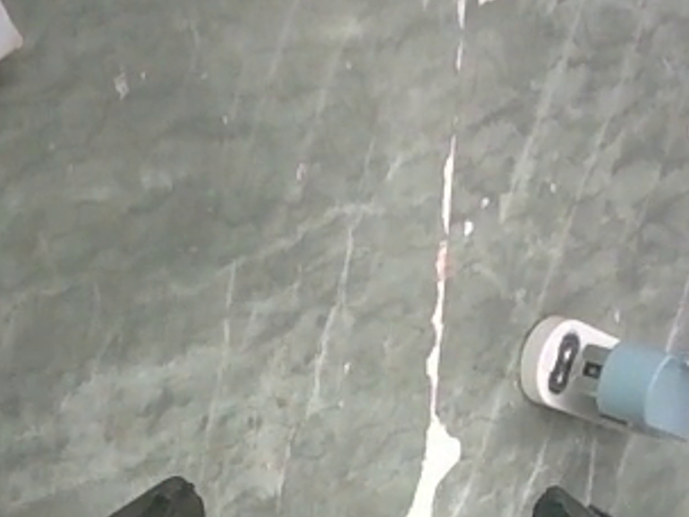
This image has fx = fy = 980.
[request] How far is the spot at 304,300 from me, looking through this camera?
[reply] 233 mm
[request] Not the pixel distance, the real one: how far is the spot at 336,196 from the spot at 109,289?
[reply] 60 mm
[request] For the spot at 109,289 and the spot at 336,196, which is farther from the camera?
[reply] The spot at 336,196
